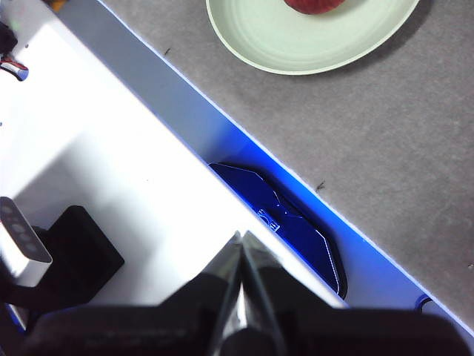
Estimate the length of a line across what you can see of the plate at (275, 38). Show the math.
True span ~ 15.2 cm
Edges: (219, 37), (389, 37)
Span in pixels = 389 - 219 = 170 px
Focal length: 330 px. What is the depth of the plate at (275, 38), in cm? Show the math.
Depth = focal length * true span / span in pixels = 330 * 15.2 / 170 = 29.5 cm
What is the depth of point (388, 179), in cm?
28.1
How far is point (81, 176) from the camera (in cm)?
38.3
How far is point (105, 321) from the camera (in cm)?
5.4
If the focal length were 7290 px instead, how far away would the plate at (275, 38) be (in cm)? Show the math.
Depth = focal length * true span / span in pixels = 7290 * 15.2 / 170 = 651.8 cm
